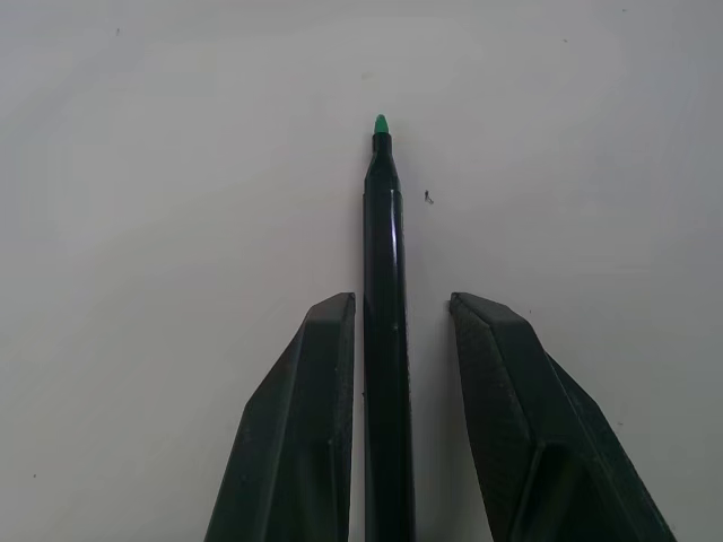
camera range to the marker @ (383, 281) ... 95 mm.
further back: the spot at (349, 411) or the spot at (360, 151) ... The spot at (360, 151).
direct distance the spot at (360, 151)–the spot at (385, 226) ... 29 mm.
